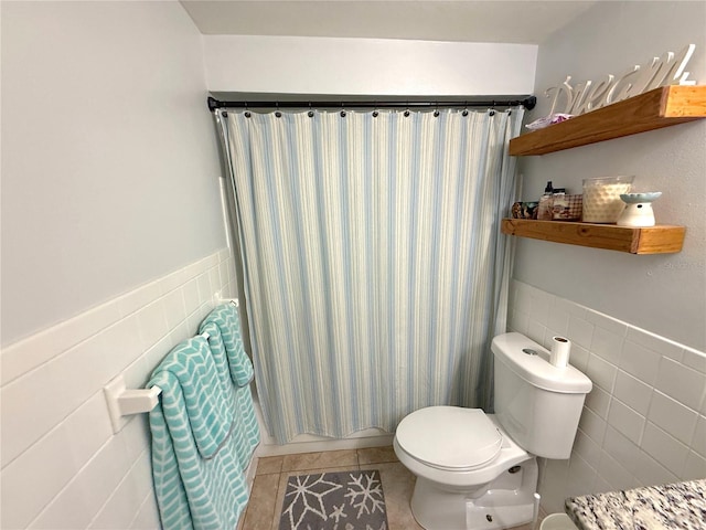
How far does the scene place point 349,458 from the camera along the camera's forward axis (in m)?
1.70

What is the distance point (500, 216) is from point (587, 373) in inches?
30.0

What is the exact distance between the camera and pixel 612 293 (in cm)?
102

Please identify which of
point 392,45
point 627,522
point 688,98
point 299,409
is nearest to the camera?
point 627,522

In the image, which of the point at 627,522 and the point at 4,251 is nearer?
the point at 4,251

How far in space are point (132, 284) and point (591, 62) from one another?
1.69 metres

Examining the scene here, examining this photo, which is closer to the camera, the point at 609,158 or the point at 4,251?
the point at 4,251

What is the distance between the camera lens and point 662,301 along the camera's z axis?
2.89ft

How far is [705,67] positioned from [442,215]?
0.88 meters

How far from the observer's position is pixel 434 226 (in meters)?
1.45

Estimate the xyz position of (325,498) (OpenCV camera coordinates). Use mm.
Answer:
(-138, 1191, 1475)

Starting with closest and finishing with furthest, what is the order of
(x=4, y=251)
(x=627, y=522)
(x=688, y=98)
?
(x=4, y=251), (x=627, y=522), (x=688, y=98)

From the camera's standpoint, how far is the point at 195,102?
1.14m

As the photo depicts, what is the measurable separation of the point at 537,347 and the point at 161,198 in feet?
5.13

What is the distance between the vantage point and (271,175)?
1.34 meters

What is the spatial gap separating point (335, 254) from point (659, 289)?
1.17 m

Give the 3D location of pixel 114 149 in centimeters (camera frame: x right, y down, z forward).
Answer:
(-55, -27, 67)

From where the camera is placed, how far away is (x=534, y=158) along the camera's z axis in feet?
4.53

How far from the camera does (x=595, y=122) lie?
91cm

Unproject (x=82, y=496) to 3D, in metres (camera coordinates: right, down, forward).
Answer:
(-0.51, 0.44, 0.54)

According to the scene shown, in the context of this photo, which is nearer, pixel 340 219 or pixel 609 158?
pixel 609 158

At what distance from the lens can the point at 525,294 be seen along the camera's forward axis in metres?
1.44

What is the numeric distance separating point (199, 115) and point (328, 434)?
1.73 meters
